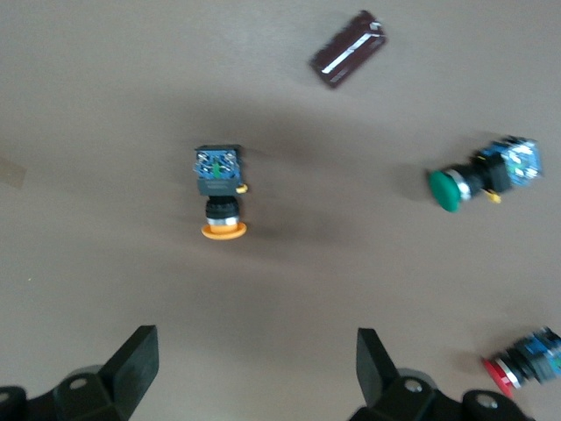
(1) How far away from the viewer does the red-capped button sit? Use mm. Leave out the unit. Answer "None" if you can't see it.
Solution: 347
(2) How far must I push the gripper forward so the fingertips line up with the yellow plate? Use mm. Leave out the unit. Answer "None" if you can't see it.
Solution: None
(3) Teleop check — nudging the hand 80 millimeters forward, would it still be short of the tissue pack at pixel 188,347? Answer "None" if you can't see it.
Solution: None
